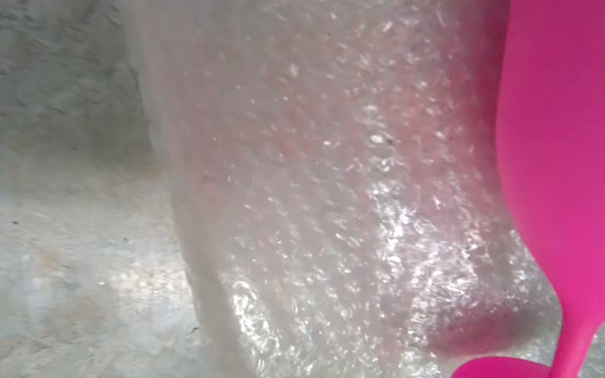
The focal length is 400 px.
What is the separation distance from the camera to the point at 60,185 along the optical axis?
0.452 ft

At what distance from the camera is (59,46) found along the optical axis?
0.421 feet

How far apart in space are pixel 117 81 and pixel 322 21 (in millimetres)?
75

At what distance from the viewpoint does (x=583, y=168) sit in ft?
0.465

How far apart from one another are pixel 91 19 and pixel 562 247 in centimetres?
17.5

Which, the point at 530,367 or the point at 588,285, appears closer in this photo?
the point at 588,285

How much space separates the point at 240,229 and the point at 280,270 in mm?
26

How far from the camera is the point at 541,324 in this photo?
226mm

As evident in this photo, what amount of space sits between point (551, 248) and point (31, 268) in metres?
0.193

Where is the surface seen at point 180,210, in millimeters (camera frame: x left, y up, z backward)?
(50, -8, -155)

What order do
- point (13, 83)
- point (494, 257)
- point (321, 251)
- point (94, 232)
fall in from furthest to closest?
1. point (494, 257)
2. point (321, 251)
3. point (94, 232)
4. point (13, 83)

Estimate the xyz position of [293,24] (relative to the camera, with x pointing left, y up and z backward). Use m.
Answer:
(0.005, 0.053, -0.151)

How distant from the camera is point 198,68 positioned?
14.4 centimetres

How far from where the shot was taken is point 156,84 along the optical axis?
141 mm

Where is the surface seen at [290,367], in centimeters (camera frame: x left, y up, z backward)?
(0.7, -8.1, -18.9)

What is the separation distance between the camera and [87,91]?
0.134 meters

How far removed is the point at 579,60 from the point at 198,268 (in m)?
0.138

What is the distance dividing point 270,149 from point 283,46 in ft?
0.113

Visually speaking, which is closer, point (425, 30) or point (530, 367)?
point (425, 30)

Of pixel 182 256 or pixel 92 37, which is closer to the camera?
pixel 92 37

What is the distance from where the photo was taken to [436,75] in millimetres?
171

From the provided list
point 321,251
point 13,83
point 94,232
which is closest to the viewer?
point 13,83

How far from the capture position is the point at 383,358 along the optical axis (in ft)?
0.666
